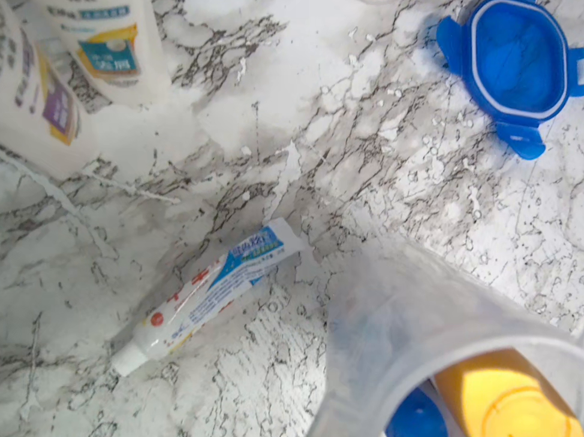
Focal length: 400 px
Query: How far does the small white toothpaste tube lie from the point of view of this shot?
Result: Around 193 mm
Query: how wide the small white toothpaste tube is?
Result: Around 22 mm
